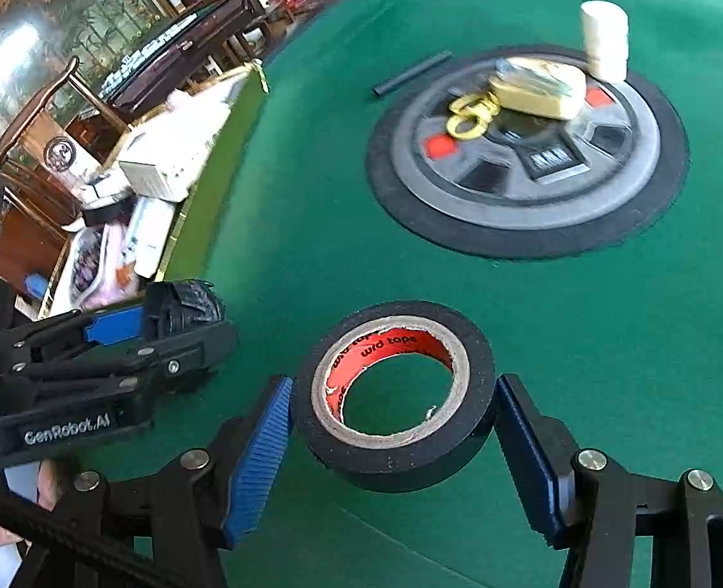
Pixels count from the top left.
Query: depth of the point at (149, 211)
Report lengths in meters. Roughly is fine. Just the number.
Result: 0.32
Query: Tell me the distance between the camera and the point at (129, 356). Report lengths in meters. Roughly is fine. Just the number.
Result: 0.13
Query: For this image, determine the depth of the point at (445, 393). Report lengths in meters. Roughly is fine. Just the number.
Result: 0.18
